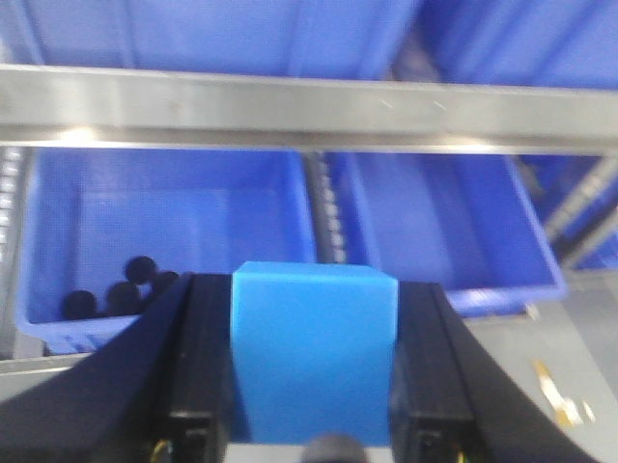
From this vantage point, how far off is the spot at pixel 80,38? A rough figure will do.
38 cm
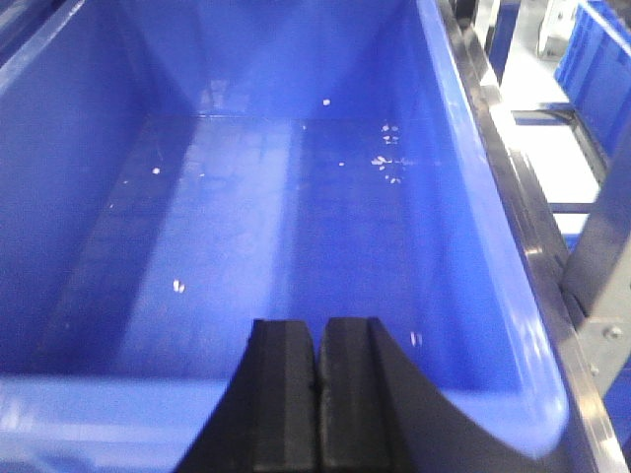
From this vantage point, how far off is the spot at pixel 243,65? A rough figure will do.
58 cm
